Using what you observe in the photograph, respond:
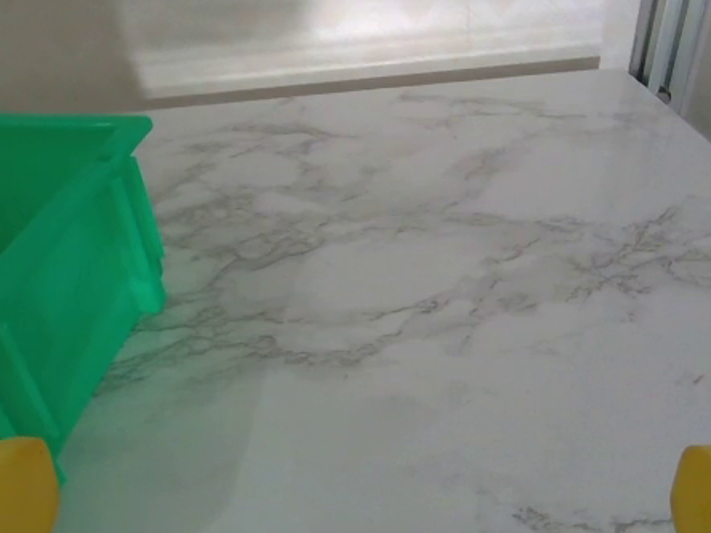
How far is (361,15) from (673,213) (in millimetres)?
262

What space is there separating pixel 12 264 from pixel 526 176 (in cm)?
26.4

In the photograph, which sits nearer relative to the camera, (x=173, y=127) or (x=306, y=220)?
(x=306, y=220)

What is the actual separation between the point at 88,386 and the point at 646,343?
215 mm

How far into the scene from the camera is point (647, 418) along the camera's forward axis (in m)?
0.223

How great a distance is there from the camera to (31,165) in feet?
0.860

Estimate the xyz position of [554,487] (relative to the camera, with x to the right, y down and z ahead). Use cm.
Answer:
(6.4, 7.1, 20.5)

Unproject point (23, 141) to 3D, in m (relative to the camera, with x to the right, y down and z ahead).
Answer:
(-0.137, -0.052, 0.257)

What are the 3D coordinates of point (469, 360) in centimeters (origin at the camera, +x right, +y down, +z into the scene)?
(4.5, 3.7, 24.9)

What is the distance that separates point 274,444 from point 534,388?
9.7 cm

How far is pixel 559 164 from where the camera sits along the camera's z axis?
36.2cm

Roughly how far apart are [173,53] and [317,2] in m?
0.112

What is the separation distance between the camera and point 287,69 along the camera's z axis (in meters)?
0.472

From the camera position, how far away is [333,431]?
22.7 centimetres

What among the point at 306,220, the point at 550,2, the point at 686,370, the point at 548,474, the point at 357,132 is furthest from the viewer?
the point at 550,2

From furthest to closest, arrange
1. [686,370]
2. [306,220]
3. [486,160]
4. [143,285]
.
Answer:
[486,160]
[306,220]
[143,285]
[686,370]

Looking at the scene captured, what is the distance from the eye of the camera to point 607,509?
0.198 meters

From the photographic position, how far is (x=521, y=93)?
439mm

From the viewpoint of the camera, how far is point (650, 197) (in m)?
0.329

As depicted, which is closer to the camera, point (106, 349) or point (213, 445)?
point (213, 445)

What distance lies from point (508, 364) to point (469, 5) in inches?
12.40

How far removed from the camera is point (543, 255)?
297 millimetres

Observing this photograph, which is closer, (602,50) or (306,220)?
(306,220)
